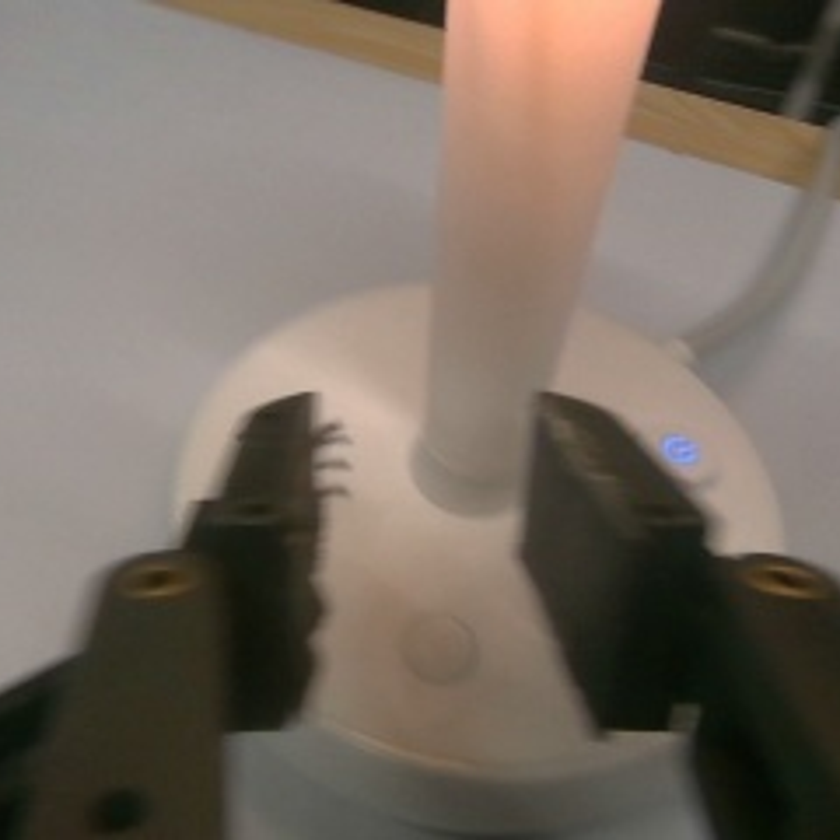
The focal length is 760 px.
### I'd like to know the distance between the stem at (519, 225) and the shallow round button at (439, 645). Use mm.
distance from the stem at (519, 225) to the shallow round button at (439, 645) is roughly 66 mm

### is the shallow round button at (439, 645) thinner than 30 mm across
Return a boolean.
True

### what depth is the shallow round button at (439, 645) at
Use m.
The distance from the camera to the shallow round button at (439, 645) is 0.12 m.

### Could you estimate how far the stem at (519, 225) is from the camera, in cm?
Measured from the camera, the stem at (519, 225) is 10 cm away.

